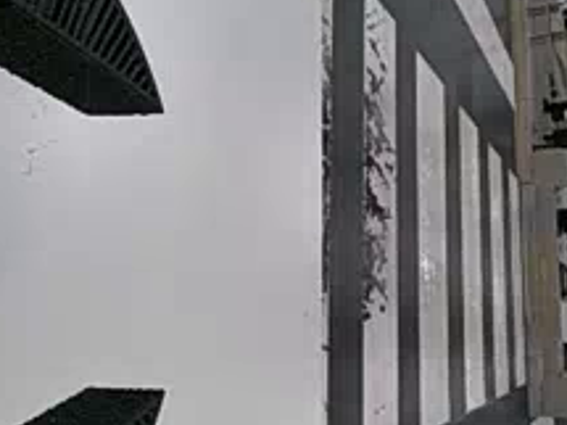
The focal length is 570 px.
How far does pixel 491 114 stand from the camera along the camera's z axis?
17.144ft

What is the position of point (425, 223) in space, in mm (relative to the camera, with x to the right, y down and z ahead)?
(860, 64, 3377)

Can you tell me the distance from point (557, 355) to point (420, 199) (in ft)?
16.018

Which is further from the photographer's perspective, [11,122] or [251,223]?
[251,223]

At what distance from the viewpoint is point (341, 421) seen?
227.4 centimetres

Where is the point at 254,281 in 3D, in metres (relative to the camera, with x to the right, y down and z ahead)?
(-0.028, 0.070, 0.590)

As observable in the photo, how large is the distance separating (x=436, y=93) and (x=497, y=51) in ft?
7.897

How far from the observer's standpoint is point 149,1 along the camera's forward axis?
1.659 ft

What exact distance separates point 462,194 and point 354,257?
6.388 feet

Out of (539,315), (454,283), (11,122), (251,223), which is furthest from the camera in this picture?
(539,315)

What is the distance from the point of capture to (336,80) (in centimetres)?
251.0

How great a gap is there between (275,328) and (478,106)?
15.248ft

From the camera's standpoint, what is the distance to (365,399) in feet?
8.129

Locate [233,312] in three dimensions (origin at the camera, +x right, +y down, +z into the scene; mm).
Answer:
(-46, 97, 555)

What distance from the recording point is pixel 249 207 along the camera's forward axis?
0.594 metres

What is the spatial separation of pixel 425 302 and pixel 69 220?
305.4 centimetres

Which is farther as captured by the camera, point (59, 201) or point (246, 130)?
point (246, 130)

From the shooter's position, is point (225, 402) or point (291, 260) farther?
point (291, 260)

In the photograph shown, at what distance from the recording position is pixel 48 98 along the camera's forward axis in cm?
41.9

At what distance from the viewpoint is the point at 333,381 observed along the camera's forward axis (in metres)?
2.247

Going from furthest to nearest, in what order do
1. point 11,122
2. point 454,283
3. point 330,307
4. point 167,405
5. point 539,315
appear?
point 539,315, point 454,283, point 330,307, point 167,405, point 11,122

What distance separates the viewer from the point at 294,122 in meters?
0.682

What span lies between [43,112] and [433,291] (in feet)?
10.474
